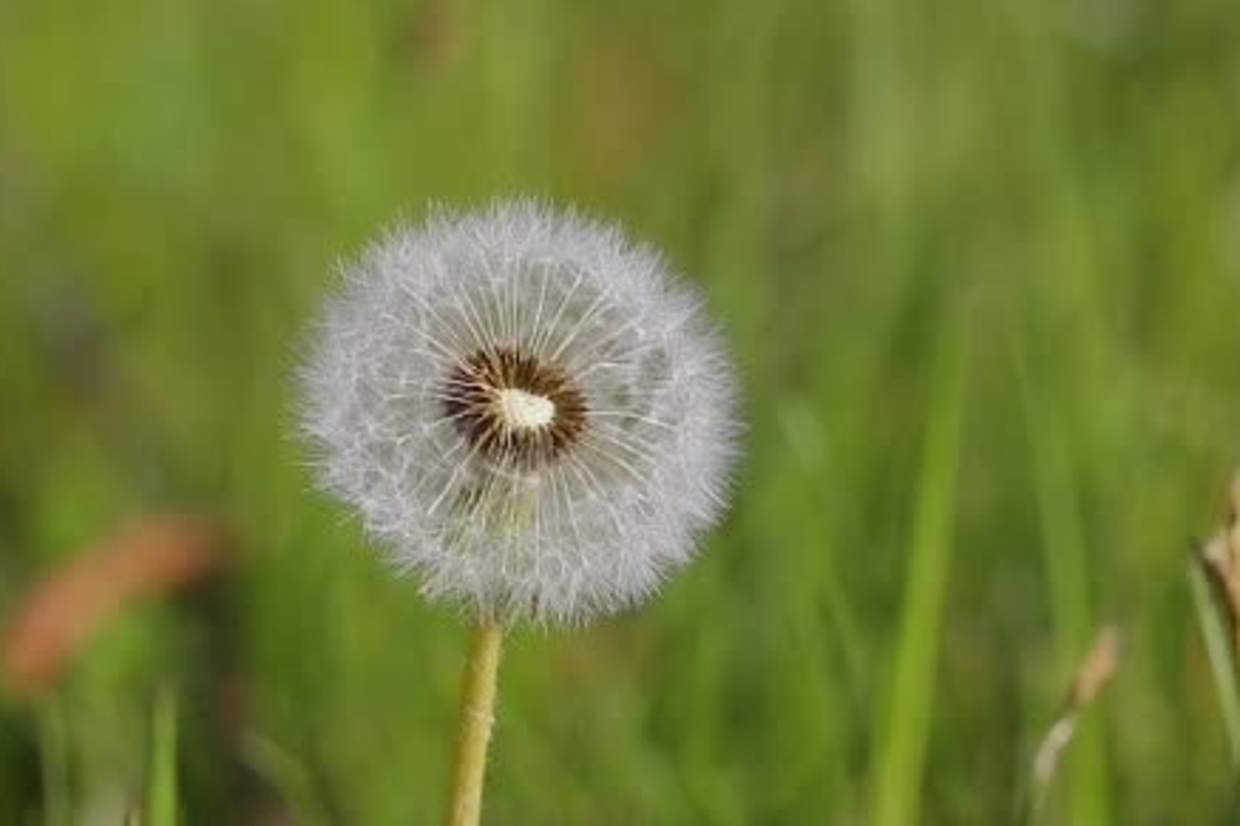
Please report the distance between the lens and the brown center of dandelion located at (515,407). Approx. 379 mm.
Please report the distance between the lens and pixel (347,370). Approx. 391 mm.
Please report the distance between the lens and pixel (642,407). Approx. 396 mm.
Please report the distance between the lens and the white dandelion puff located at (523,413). Approx. 379 mm.
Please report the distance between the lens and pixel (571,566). Approx. 386 mm.
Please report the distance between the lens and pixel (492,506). Approx. 386 mm.
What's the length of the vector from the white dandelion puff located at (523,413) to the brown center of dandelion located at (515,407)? Approx. 1 mm.
